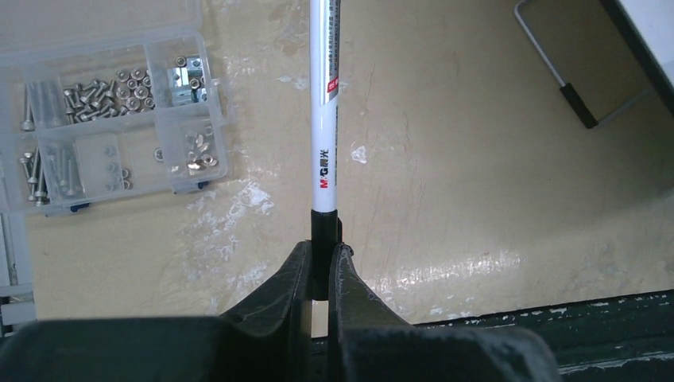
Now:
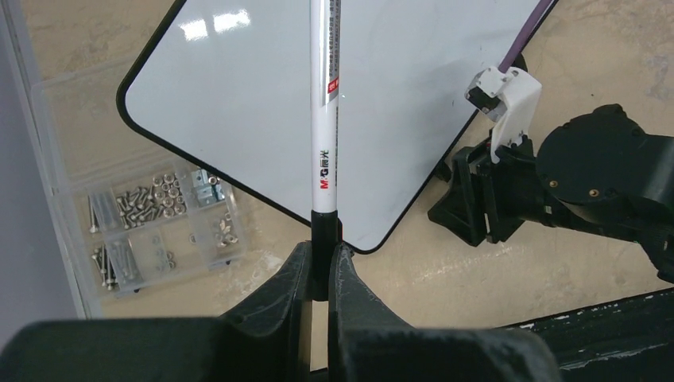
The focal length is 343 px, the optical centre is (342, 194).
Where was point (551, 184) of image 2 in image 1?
moved
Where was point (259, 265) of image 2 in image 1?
[240, 199]
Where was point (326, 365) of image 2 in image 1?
on the gripper
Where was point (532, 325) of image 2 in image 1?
[564, 310]
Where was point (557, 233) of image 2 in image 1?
[604, 202]
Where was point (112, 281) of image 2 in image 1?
[43, 194]
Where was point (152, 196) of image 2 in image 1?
[112, 94]
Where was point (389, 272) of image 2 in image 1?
[401, 226]
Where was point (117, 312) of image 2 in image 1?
[46, 239]
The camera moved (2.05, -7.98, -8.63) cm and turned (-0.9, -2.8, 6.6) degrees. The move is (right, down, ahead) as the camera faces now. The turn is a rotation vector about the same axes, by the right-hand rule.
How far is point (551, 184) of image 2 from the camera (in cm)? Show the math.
Same point in image 1: it moved, so can't triangulate
Depth by eye ~ 21.1 cm
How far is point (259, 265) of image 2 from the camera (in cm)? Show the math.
Same point in image 1: (240, 199)
Lens distortion: small
With the camera's turn undone = (240, 199) rotated by (0.9, 2.8, -6.6) degrees = (259, 204)
Parallax in y = 204 - 265 = -61 px
Pixels from centre = 204 - 194 = 10 px
Depth = (focal length * move down - pixels from centre * move ahead) / parallax = (343 * (-7.98) - 10 * (-8.63)) / (-61) = (-2737.14 - (-86.3)) / (-61) = -2650.84 / (-61) = 43.5 cm
